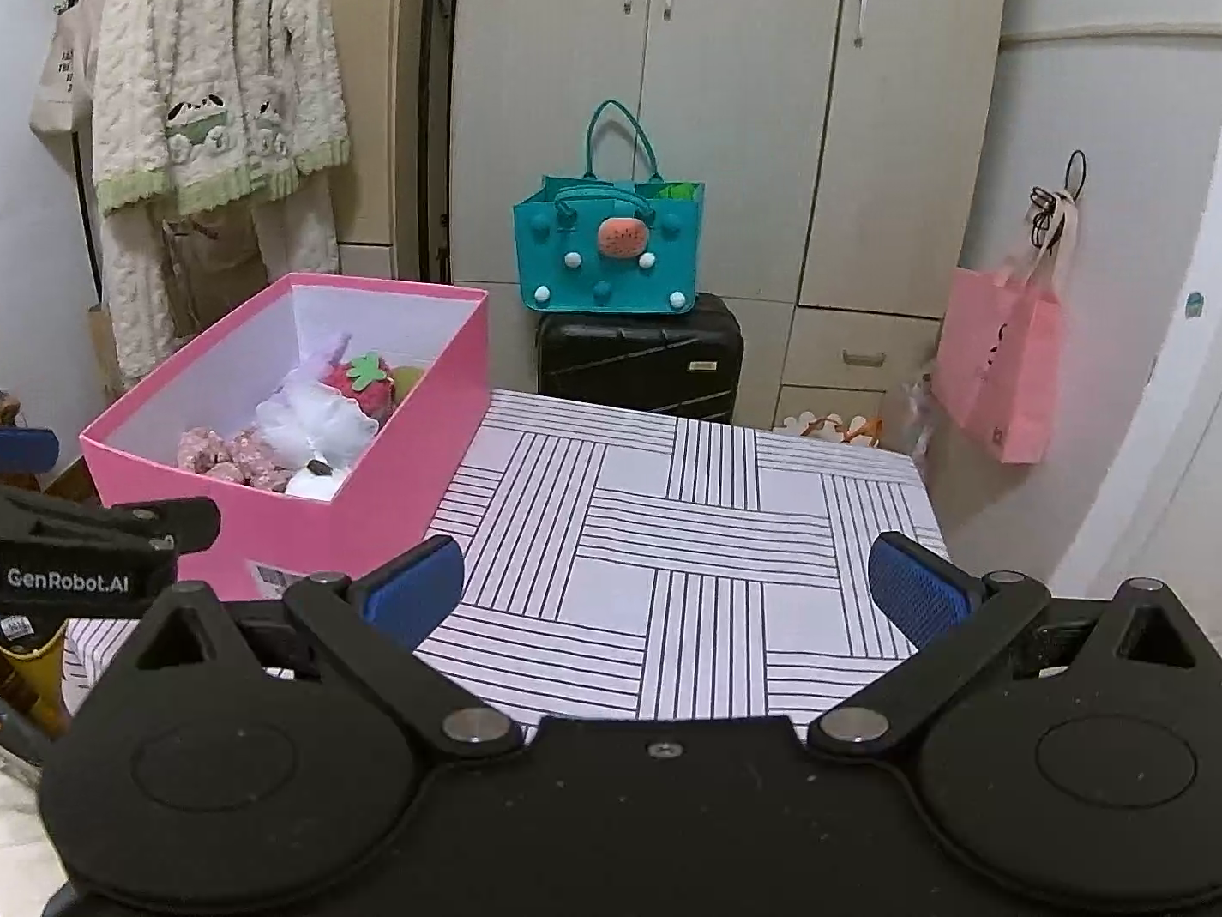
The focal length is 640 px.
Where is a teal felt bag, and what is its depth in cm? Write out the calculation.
Position in the image: (598, 244)
Edges: (517, 204), (701, 208)
Size in pixels = sqrt((701 - 517)^2 + (208 - 204)^2) = 184 px
Real size: about 29.3 cm
Depth = focal length * real size / size in pixels = 640 * 29.3 / 184 = 101.9 cm
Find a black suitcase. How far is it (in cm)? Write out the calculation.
Position in the image: (665, 364)
Edges: (537, 334), (741, 361)
Size in pixels = sqrt((741 - 537)^2 + (361 - 334)^2) = 206 px
Real size: about 34.9 cm
Depth = focal length * real size / size in pixels = 640 * 34.9 / 206 = 108.4 cm
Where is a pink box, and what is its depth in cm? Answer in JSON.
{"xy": [213, 384], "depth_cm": 41.0}
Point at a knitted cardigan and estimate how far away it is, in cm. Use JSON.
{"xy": [218, 70], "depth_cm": 75.1}
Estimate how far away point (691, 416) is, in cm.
113.2
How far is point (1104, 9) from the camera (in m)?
0.689
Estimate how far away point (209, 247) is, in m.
1.201
